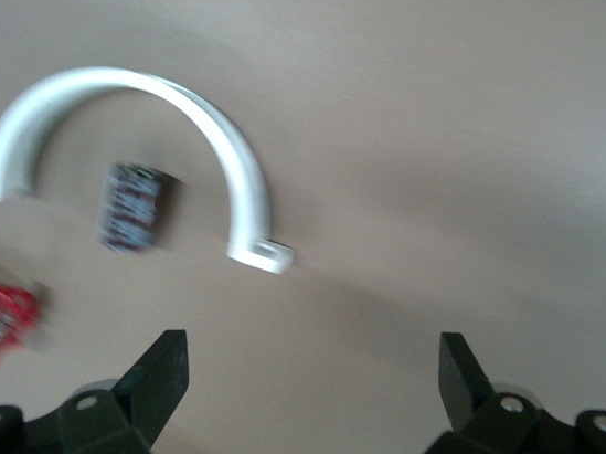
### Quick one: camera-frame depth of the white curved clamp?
I'd say 23.3cm.

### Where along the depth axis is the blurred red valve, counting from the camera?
Around 27.0cm.

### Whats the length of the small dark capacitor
5.2cm, roughly.

